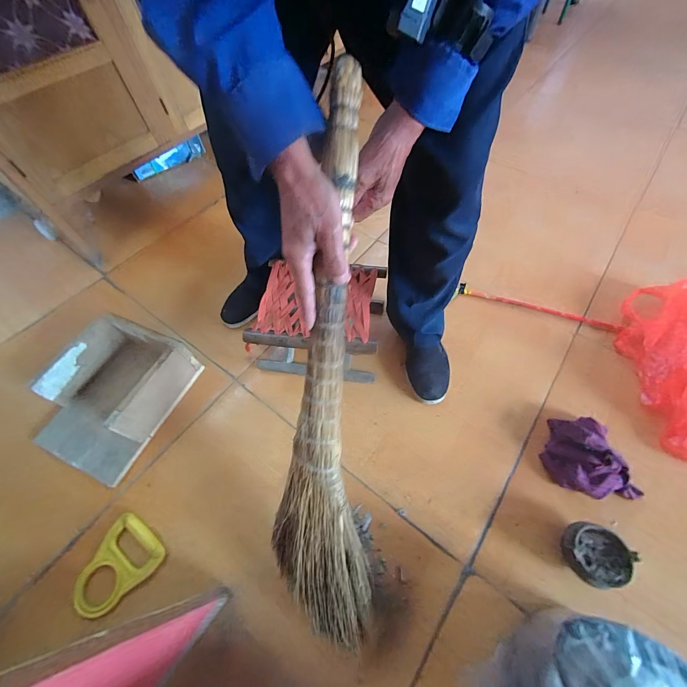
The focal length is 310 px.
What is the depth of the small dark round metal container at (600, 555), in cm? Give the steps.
Opposite edges: (566, 526), (629, 583)
Physical size ≈ 14.3 cm
Apparent size = √((629 - 566)² + (583 - 526)²) = 85 px
Distance from the camera = focal length × physical size / apparent size = 310 × 14.3 / 85 = 52.2 cm
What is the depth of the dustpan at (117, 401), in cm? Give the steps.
Opposite edges: (154, 331), (57, 458)
Physical size ≈ 35.2 cm
Apparent size = √((154 - 57)² + (458 - 331)²) = 160 px
Distance from the camera = focal length × physical size / apparent size = 310 × 35.2 / 160 = 68.2 cm
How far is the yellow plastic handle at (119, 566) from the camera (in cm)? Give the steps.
Opposite edges: (150, 528), (77, 614)
Physical size ≈ 20.5 cm
Apparent size = √((150 - 77)² + (614 - 528)²) = 113 px
Distance from the camera = focal length × physical size / apparent size = 310 × 20.5 / 113 = 56.2 cm
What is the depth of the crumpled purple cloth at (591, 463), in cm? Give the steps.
Opposite edges: (548, 419), (642, 496)
Physical size ≈ 23.6 cm
Apparent size = √((642 - 548)² + (496 - 419)²) = 122 px
Distance from the camera = focal length × physical size / apparent size = 310 × 23.6 / 122 = 60.0 cm
